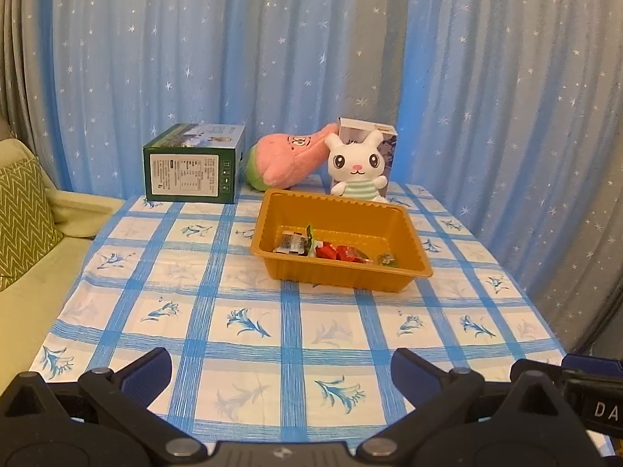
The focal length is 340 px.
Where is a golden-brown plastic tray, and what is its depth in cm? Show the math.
Pixel: (404, 221)
Edge pixels: (254, 231), (425, 252)
Apparent size = √((425 − 254)² + (252 − 231)²) = 172 px
Physical size ≈ 28.2 cm
Depth = focal length × physical size / apparent size = 340 × 28.2 / 172 = 55.7 cm
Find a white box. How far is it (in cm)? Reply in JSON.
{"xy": [385, 133], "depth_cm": 70.2}
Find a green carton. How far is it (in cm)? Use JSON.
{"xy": [194, 167], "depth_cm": 68.5}
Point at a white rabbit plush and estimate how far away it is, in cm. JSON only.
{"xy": [356, 165], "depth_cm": 68.1}
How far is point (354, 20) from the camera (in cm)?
70.0
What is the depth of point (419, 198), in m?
0.884
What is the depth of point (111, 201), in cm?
113.1
